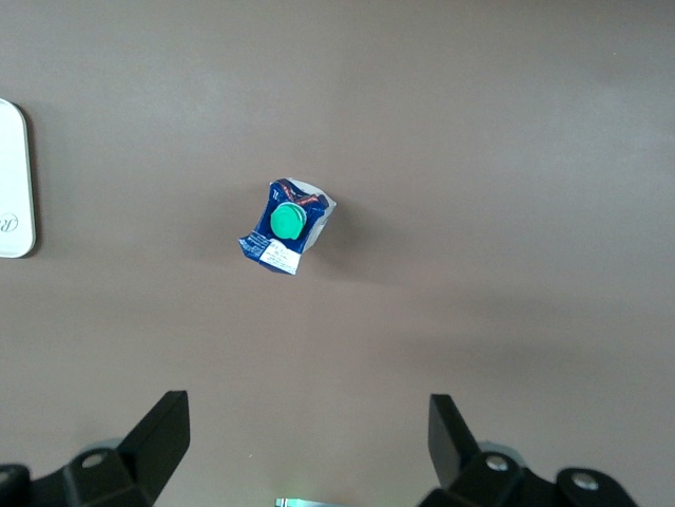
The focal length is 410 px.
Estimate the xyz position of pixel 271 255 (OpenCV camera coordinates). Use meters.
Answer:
(-0.066, 0.000, 0.394)

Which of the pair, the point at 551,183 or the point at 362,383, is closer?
the point at 551,183

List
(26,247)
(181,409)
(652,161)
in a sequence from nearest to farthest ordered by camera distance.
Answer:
1. (181,409)
2. (652,161)
3. (26,247)

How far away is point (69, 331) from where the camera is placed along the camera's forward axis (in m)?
0.621

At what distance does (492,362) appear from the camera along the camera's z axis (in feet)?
2.018

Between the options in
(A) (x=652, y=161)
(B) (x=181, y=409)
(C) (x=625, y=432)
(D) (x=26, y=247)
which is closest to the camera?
(B) (x=181, y=409)

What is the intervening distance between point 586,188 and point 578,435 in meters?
0.385

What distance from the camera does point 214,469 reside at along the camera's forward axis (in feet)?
2.185

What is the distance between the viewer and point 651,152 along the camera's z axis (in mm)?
548

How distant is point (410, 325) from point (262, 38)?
44.6 cm

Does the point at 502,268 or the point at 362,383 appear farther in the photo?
the point at 362,383

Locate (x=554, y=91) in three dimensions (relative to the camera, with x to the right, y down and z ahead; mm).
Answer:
(283, -217, 535)

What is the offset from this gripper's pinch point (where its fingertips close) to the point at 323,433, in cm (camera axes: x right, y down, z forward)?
(-1.6, 22.4, 48.3)

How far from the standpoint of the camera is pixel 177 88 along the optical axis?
54.6cm

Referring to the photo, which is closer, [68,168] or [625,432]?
[68,168]

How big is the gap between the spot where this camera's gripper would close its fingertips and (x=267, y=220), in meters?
0.257

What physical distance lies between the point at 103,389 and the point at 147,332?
0.413ft

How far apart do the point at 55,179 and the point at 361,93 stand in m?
0.447

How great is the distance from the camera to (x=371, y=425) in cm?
64.2

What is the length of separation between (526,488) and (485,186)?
511 mm

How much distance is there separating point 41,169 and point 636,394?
0.939 meters

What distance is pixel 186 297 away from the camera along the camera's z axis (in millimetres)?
606

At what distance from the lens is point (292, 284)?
59.8 cm

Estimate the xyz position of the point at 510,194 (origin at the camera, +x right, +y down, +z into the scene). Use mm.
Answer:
(237, -84, 564)

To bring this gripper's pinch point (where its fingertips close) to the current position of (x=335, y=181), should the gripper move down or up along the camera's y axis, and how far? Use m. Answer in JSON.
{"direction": "up", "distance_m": 0.162}

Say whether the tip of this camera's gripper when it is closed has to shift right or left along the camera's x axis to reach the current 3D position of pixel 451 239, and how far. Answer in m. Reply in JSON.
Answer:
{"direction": "right", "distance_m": 0.169}

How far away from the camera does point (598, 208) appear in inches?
22.23
